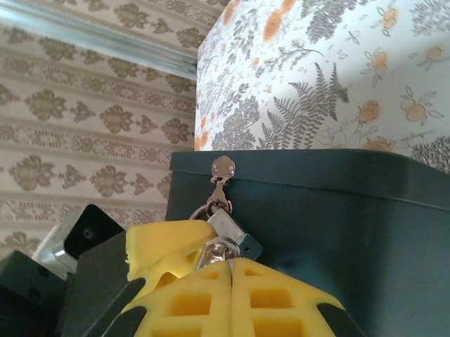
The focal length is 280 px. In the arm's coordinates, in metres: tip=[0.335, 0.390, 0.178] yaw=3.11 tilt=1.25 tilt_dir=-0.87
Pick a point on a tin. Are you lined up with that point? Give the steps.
Tin: pixel (351, 211)
Going straight down, the gripper lands at: (303, 270)
Offset right in the image ≈ 0.024 m
Offset up in the image ≈ 0.019 m
Image right, in the arm's axes = (cos(yaw), sin(yaw)) = (cos(3.11), sin(3.11)) = (-1.000, 0.032)
Image up, in the arm's axes = (-sin(yaw), cos(yaw)) = (-0.032, -1.000)
Move = offset right × image right + offset up × image up = 0.024 × (-1.000, 0.032) + 0.019 × (-0.032, -1.000) = (-0.025, -0.018) m
New position = tip + move = (0.335, 0.390) + (-0.025, -0.018) = (0.310, 0.372) m
Distance to move = √((-0.025)² + (-0.018)²) = 0.031 m
Lined up (within 0.02 m)? 0.031 ≥ 0.02, so no
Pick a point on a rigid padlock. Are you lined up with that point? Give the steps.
Rigid padlock: pixel (226, 220)
Going straight down, the gripper lands at: (303, 270)
Offset right in the image ≈ -0.029 m
Offset up in the image ≈ 0.023 m
Image right, in the arm's axes = (cos(yaw), sin(yaw)) = (cos(3.11), sin(3.11)) = (-1.000, 0.032)
Image up, in the arm's axes = (-sin(yaw), cos(yaw)) = (-0.032, -1.000)
Move = offset right × image right + offset up × image up = -0.029 × (-1.000, 0.032) + 0.023 × (-0.032, -1.000) = (0.028, -0.024) m
New position = tip + move = (0.335, 0.390) + (0.028, -0.024) = (0.363, 0.366) m
Distance to move = √(0.028² + (-0.024)²) = 0.037 m
Lined up (within 0.02 m)? 0.037 ≥ 0.02, so no
